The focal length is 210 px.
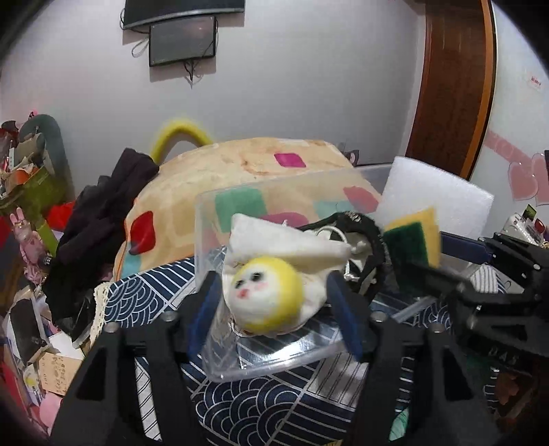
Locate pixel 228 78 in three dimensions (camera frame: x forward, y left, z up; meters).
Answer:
(1.058, 0.292, 0.884)

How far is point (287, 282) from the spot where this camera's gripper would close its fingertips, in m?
0.016

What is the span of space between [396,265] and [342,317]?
0.270 feet

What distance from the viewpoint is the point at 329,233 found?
6.70 inches

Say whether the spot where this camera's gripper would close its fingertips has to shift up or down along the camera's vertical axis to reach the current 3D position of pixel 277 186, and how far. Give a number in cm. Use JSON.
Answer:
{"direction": "up", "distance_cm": 7.0}

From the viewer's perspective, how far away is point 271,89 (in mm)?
1193

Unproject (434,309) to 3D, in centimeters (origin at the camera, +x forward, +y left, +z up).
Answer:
(15.9, -16.7, -9.2)

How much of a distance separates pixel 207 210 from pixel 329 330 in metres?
0.154

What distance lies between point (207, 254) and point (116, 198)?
0.545m

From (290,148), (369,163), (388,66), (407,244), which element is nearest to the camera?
(407,244)

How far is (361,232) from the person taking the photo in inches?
6.24

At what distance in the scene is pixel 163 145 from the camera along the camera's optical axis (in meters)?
1.161

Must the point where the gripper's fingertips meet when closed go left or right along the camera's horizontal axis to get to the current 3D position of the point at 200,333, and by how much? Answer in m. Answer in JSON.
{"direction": "left", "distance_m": 0.031}

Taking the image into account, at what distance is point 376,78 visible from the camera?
131.9 centimetres

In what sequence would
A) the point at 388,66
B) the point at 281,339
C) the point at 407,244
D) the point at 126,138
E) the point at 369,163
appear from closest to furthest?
the point at 407,244 < the point at 281,339 < the point at 126,138 < the point at 388,66 < the point at 369,163

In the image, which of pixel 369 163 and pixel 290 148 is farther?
pixel 369 163

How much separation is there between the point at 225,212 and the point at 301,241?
0.301 ft

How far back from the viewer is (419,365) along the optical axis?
0.053 meters

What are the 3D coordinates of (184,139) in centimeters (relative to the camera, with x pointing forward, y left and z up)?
(120.1, 58.8, 53.1)

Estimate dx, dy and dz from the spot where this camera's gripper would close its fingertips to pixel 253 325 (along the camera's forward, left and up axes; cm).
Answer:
(-2.2, 1.2, -2.3)

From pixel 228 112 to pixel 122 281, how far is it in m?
1.281

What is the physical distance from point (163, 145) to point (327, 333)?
139.1cm

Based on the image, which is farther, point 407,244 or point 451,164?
point 451,164

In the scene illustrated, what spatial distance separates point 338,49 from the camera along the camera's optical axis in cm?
109.5

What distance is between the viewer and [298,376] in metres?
0.136

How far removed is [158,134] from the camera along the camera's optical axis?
111.6 centimetres
